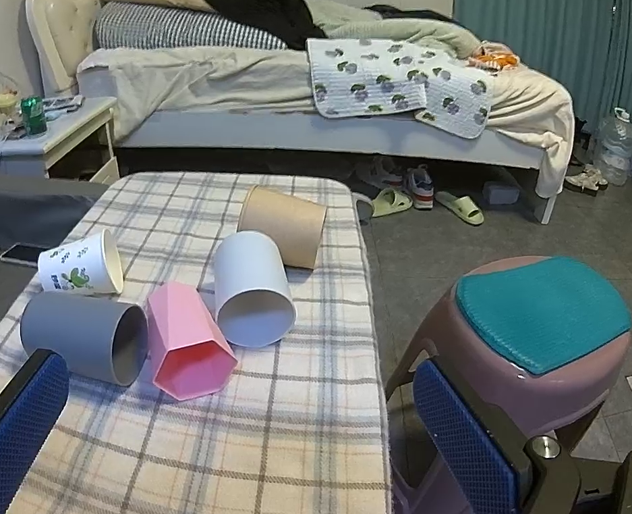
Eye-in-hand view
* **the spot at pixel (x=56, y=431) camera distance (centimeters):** 26.5
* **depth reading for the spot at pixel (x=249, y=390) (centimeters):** 33.3
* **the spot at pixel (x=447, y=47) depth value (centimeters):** 154.0
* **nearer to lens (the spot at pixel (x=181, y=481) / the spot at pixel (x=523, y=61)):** spot at pixel (x=181, y=481)
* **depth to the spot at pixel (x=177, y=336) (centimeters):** 29.5
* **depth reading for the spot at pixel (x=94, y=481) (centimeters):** 24.0
